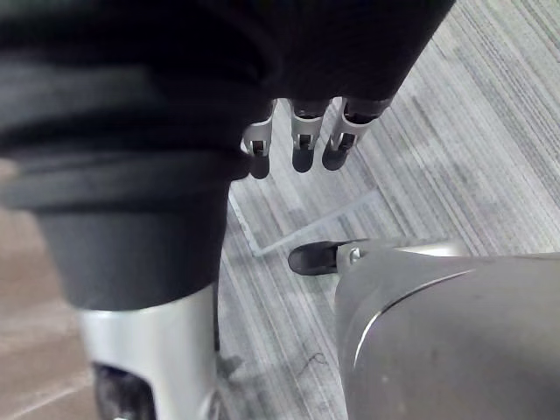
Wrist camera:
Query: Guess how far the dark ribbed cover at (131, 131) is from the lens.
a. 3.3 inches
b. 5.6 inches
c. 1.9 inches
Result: c.
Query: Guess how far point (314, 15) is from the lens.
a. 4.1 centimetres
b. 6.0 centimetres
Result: b.
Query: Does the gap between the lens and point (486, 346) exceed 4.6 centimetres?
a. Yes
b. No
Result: a.
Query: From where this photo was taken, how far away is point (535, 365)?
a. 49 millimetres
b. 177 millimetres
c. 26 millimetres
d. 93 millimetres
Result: d.
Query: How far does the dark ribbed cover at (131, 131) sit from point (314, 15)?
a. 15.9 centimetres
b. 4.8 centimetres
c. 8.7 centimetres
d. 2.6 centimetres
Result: b.
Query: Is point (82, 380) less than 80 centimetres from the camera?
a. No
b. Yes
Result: b.
